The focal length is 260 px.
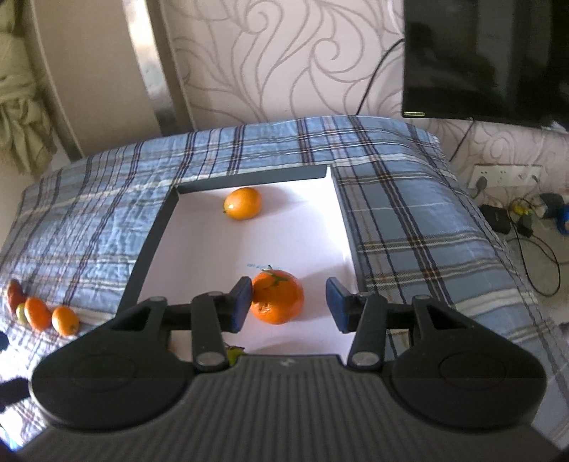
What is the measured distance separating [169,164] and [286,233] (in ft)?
0.851

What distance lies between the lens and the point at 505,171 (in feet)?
1.974

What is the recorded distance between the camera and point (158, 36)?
37.3cm

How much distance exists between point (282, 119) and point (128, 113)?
352 mm

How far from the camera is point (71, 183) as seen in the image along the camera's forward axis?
1.308 ft

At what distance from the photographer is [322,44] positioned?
1.430ft

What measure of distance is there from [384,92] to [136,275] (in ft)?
1.822

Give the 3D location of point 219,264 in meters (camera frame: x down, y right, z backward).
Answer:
(0.041, -0.061, -0.228)

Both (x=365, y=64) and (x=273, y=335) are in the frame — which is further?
(x=365, y=64)

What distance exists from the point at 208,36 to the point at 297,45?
0.180 m

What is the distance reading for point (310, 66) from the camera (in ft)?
1.541

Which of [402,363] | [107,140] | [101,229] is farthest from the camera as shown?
[107,140]

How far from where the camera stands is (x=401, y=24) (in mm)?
388

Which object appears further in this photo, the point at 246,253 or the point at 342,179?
the point at 342,179

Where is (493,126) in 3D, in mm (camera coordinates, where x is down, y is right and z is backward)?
(-248, 548, -518)

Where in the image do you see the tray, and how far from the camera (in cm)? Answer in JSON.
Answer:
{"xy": [153, 227], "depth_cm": 22.1}

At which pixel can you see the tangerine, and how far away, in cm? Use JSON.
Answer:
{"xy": [279, 299], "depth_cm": 14.2}

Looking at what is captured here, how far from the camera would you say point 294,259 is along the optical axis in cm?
22.3

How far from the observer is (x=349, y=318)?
0.307 feet
